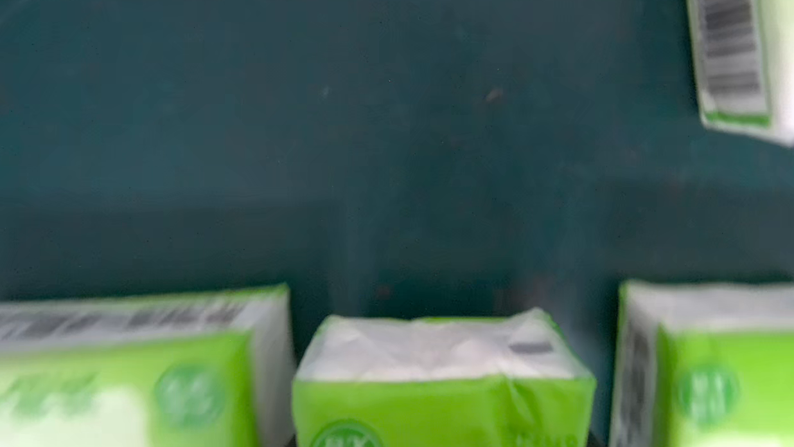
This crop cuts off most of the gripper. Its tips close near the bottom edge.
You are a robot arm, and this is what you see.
How far are you from the green packet at (436,370)? Measure from the fingertips. [centimeters]

The distance separating the green packet at (436,370) from the fingertips is 3.3 cm.

